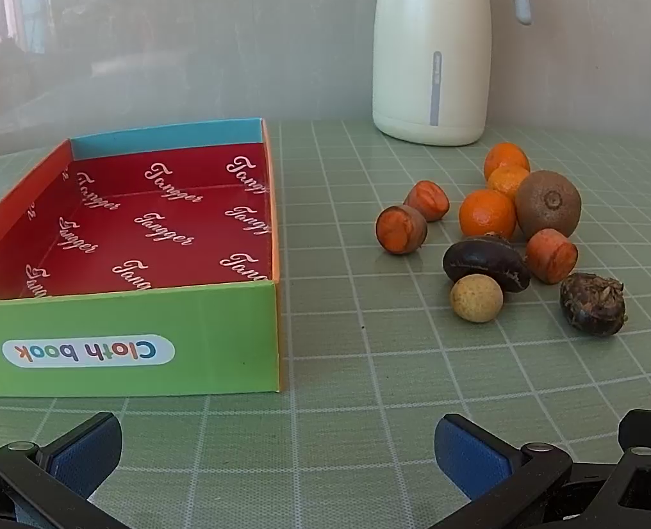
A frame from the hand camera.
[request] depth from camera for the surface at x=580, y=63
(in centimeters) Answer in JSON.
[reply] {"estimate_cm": 56.1}
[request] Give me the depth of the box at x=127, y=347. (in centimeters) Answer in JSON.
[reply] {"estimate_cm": 17.4}
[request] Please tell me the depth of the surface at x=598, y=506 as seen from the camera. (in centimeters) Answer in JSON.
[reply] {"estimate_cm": 6.6}
